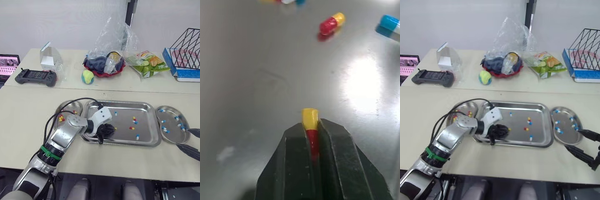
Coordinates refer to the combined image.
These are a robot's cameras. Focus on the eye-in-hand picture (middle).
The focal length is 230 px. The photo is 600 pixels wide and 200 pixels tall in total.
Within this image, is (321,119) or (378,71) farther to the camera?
(378,71)

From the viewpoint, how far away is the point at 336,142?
0.075 m

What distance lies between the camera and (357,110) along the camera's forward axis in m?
0.118

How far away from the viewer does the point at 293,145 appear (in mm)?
76

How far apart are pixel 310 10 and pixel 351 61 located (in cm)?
4.8

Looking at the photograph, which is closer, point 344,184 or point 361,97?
point 344,184

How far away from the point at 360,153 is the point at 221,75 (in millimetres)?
80

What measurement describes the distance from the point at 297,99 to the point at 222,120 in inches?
1.50

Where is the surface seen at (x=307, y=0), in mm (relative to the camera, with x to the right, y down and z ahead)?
(5, -68, 160)

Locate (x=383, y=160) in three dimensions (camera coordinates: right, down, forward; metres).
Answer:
(0.038, 0.028, 0.105)

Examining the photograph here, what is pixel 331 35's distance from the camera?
5.68 inches

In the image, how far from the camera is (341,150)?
2.80 inches

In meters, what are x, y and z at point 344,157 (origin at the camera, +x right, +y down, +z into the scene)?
(0.013, 0.017, 0.069)

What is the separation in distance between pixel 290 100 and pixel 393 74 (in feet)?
0.205

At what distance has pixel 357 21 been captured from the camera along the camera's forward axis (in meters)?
0.154

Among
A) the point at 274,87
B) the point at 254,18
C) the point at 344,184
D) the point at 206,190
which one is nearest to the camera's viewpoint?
the point at 344,184

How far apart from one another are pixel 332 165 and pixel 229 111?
0.202 ft

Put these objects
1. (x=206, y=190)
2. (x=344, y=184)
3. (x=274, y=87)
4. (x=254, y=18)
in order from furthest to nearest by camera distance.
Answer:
1. (x=254, y=18)
2. (x=274, y=87)
3. (x=206, y=190)
4. (x=344, y=184)

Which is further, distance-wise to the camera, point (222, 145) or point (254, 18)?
point (254, 18)

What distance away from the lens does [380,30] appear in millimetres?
152

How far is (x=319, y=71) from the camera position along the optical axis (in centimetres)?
12.9

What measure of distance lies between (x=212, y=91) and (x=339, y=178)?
7.9 cm

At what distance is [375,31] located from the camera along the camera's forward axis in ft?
0.497
